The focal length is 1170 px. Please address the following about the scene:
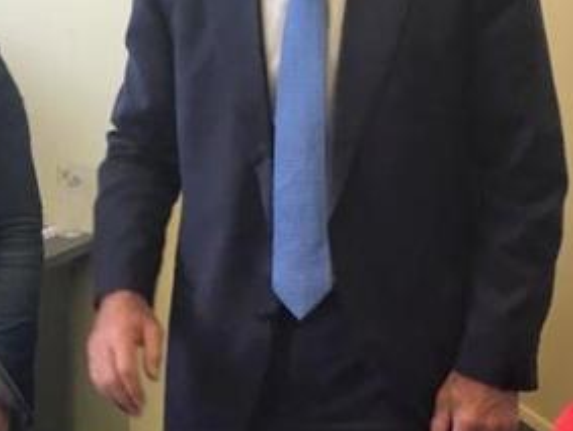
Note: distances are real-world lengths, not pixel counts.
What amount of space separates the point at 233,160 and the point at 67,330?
1.37 meters

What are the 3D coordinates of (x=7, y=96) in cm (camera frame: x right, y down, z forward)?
(-41, -17, 168)

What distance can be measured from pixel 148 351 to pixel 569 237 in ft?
7.05

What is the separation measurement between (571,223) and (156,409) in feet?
4.43

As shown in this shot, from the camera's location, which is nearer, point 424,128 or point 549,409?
point 424,128

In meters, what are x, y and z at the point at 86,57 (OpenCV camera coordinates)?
(-0.45, -0.36, 2.60)

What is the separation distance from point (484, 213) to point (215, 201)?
34cm

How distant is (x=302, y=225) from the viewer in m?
1.44

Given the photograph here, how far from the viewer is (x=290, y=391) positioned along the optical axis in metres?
1.51

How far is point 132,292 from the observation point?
1568 mm

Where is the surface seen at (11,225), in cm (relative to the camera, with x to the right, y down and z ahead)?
(-40, 2, 169)

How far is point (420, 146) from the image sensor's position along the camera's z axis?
1.42m

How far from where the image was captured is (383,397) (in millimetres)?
1480

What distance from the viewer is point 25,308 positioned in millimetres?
1683

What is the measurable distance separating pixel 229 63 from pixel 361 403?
18.0 inches

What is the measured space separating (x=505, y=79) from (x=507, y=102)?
27 millimetres

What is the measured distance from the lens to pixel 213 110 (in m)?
1.49

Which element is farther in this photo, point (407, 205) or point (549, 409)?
point (549, 409)

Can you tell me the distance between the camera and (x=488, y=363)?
4.72ft

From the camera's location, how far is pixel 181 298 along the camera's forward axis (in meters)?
1.58

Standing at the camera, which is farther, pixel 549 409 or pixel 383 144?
pixel 549 409
